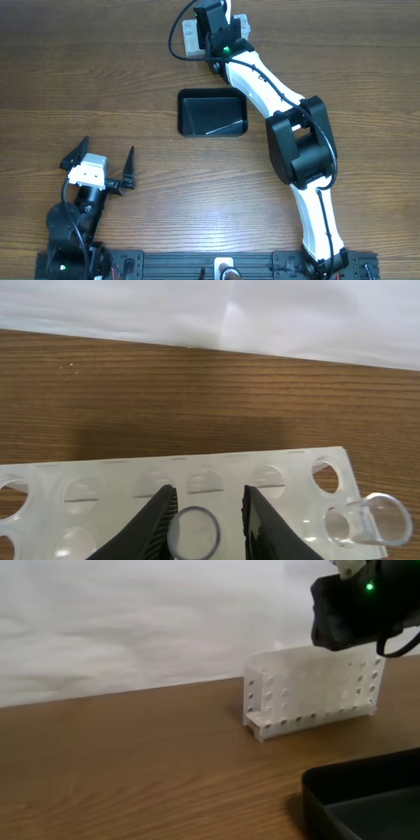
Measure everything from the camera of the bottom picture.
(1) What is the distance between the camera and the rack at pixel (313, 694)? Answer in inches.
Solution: roughly 18.9 inches
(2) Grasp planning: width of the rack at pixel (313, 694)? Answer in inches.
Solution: roughly 4.2 inches
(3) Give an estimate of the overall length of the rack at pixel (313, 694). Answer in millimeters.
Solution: roughly 189 millimeters
